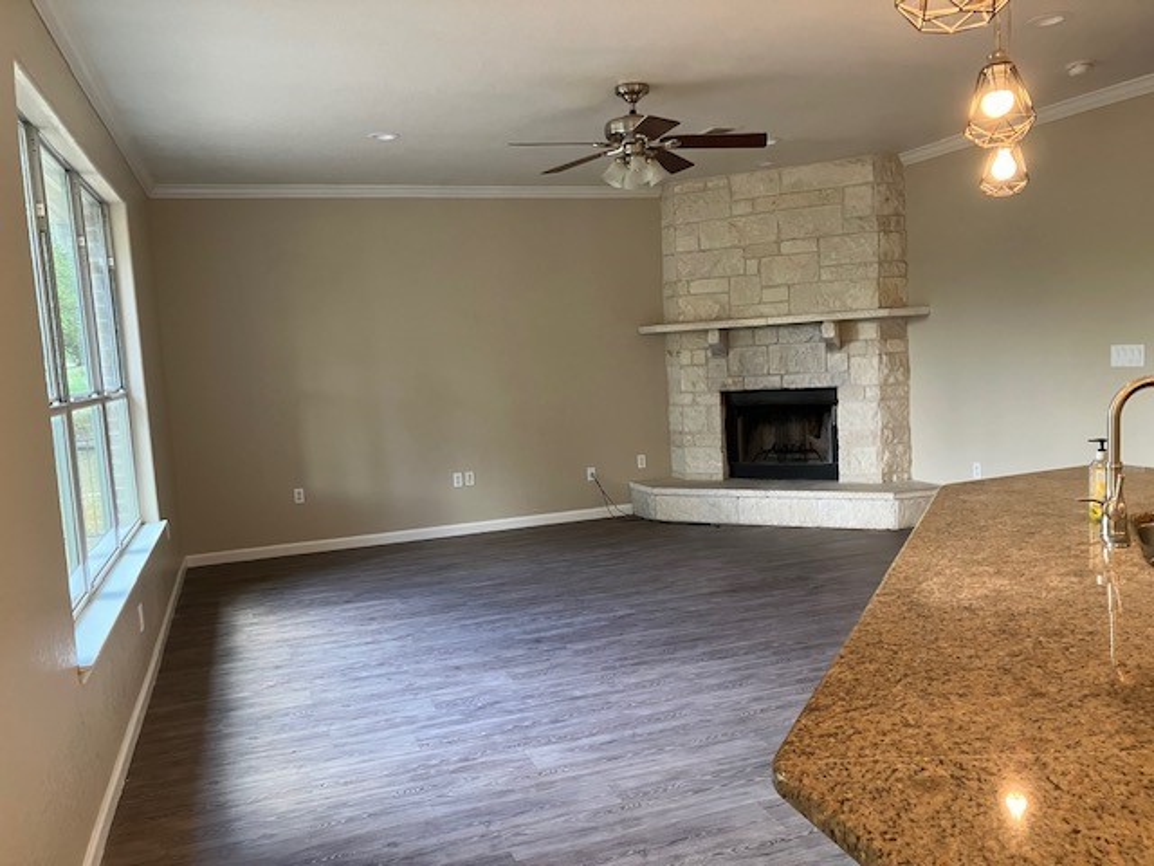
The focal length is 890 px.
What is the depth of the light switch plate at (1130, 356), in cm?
502.0
